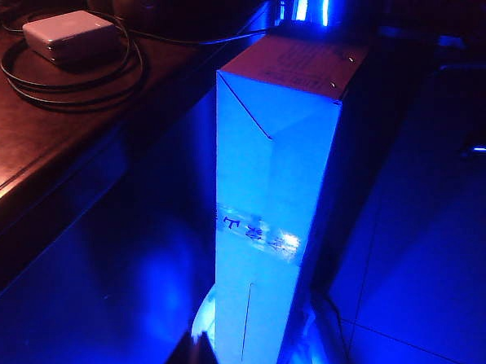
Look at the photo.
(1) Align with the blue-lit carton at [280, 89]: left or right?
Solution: Right.
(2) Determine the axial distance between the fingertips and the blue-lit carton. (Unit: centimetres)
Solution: About 24.9 centimeters.
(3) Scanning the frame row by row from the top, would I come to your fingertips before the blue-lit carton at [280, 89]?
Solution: No.
